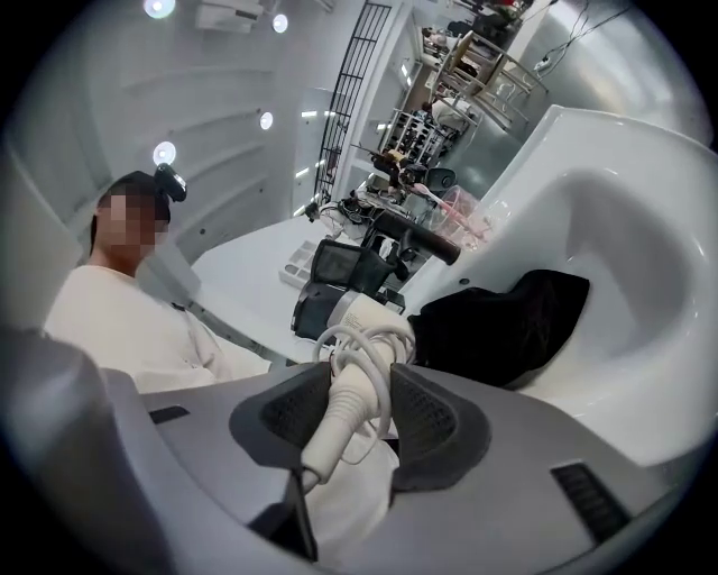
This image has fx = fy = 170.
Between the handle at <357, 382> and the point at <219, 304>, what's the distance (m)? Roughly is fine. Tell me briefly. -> My estimate is 2.3 m.
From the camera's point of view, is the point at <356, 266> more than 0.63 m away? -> yes
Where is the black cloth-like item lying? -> In the white basin
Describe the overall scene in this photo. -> A fisheye view looks along a gripper toward a white basin and a cluttered room with a metal rack and a white table. The gripper's dark pads hold a pale device wrapped in its own cord, and a black cloth-like item lies in the basin. A person in a white top and dark cap, with a blurred face, is on the left.
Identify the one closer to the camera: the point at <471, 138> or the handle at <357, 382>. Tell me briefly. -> The handle at <357, 382> is in front.
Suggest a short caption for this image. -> A gripper holds a cord-wrapped pale appliance beside a white basin.
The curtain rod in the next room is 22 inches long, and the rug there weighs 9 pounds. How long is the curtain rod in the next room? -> 22 inches
